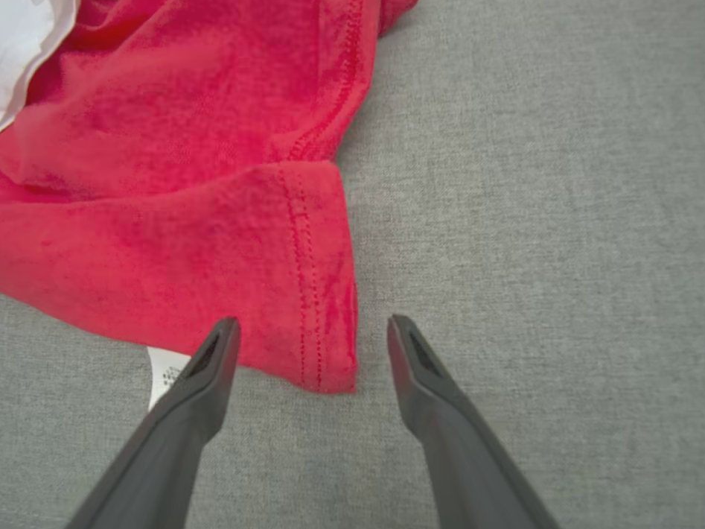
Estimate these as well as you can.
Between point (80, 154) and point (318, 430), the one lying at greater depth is point (80, 154).
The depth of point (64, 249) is 128 millimetres.
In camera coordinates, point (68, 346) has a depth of 132 millimetres.
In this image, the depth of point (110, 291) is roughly 128 millimetres.
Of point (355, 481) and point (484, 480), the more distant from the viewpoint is point (355, 481).
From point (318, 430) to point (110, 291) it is 91 millimetres.
